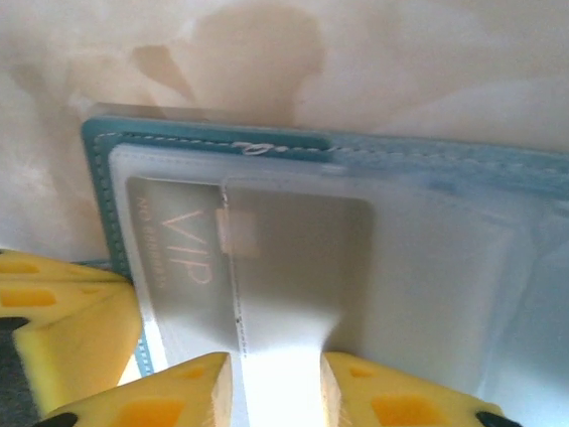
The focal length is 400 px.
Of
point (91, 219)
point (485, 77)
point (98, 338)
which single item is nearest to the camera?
point (485, 77)

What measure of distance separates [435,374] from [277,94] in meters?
0.069

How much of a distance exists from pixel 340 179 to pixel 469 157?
22mm

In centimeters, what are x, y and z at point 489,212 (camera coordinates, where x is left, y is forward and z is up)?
(-3.6, 7.0, 0.0)

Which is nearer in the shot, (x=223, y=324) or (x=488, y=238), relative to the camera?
(x=488, y=238)

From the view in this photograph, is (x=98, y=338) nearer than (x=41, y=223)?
Yes

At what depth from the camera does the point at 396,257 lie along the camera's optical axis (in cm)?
7.8

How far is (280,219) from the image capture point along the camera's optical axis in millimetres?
79

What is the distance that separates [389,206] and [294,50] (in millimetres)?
33

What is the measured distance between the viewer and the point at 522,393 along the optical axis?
85 mm

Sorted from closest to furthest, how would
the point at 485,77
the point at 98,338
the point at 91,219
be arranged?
the point at 485,77
the point at 98,338
the point at 91,219

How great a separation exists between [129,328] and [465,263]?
3.16 inches

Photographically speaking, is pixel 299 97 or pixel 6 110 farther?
pixel 6 110

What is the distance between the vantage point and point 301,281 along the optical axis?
3.32 inches

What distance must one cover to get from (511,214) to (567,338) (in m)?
0.029

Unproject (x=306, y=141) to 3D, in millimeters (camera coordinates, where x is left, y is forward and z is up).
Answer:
(-4, 75, 13)

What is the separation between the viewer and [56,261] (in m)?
0.105

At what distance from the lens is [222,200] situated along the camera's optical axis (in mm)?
81

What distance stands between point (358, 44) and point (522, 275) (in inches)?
2.02

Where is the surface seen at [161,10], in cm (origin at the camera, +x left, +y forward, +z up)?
(2.3, 7.5, 3.9)

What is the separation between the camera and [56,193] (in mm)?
107

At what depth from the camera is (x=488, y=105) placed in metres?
0.065

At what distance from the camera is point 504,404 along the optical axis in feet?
0.287
